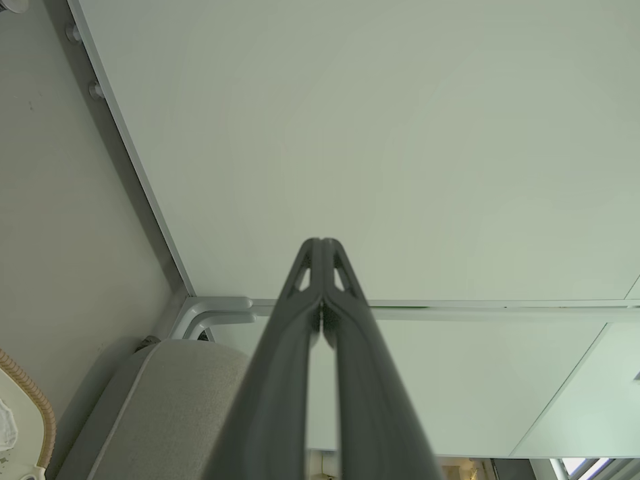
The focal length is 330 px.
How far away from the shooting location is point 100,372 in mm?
671

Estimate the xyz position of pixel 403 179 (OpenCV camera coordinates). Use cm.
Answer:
(16.2, -11.7, 64.3)

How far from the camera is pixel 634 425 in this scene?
40.45 inches

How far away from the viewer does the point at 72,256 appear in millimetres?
566

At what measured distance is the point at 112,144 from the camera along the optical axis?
2.044 ft

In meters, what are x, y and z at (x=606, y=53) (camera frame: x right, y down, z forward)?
(0.424, -0.276, 0.472)

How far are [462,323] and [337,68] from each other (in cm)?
66.5

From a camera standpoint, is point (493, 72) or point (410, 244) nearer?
point (493, 72)

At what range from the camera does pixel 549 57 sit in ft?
1.614

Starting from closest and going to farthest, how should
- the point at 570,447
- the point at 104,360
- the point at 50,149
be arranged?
the point at 50,149, the point at 104,360, the point at 570,447

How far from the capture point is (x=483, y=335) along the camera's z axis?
2.819 ft

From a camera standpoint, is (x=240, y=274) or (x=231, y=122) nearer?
(x=231, y=122)

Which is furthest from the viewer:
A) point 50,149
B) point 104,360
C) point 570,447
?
point 570,447

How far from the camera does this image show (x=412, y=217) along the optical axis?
696 mm

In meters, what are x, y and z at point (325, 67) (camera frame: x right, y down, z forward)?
(0.009, -0.280, 0.531)

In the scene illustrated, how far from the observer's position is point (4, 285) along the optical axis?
44.8 cm

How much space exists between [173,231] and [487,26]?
0.739 metres

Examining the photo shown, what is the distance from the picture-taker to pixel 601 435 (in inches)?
42.44

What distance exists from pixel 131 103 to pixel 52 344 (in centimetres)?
44.5

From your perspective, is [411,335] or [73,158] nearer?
[73,158]

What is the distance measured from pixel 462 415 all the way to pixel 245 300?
0.804m

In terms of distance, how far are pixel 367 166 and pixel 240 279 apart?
44.9 centimetres

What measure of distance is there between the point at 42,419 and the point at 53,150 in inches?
15.09
